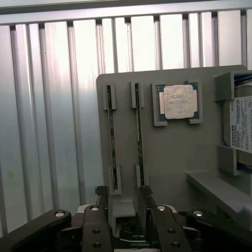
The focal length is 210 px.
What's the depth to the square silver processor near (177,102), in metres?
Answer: 0.274 metres
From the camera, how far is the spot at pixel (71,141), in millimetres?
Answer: 288 millimetres
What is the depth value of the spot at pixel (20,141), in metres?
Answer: 0.284 metres
